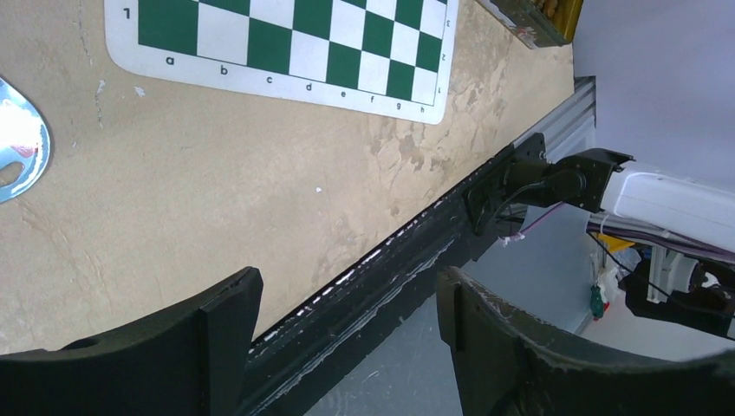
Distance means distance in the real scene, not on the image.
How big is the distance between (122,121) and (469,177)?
0.395 metres

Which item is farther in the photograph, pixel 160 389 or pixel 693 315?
pixel 693 315

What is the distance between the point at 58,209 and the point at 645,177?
20.87 inches

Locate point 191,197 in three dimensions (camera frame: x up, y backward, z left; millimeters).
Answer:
(11, -290, 142)

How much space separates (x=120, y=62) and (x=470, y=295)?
0.268 meters

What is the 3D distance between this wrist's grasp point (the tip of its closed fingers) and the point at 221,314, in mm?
56

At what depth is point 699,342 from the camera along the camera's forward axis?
7.426ft

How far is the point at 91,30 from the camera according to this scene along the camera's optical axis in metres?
0.232

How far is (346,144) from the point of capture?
0.372 metres

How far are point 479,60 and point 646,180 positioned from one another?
0.779 ft

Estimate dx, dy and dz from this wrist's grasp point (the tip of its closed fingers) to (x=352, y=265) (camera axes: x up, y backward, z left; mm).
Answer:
(-35, -264, 15)

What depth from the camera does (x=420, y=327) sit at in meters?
0.499

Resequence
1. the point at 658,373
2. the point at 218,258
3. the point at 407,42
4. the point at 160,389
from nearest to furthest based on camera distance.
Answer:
the point at 658,373, the point at 160,389, the point at 218,258, the point at 407,42

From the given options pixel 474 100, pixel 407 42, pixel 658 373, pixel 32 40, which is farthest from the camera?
pixel 474 100

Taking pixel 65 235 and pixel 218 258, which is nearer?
pixel 65 235

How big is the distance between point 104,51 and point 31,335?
0.194m

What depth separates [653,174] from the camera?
1.319ft

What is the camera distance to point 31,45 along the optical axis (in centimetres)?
21.7

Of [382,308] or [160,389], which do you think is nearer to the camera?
[160,389]

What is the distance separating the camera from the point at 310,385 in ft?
1.307

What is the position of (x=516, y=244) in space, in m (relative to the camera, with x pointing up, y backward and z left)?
(-0.055, -0.615, -0.236)

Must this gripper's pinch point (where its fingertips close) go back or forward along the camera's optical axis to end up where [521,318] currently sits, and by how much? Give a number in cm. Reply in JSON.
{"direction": "back", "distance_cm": 5.6}

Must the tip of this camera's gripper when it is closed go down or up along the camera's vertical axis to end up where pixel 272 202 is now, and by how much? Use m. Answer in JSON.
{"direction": "up", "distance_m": 0.033}

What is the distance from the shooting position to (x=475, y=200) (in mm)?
510

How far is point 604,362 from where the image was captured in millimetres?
52

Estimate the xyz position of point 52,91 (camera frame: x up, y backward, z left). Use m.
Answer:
(0.074, -0.227, 0.197)

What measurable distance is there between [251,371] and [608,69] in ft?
2.383
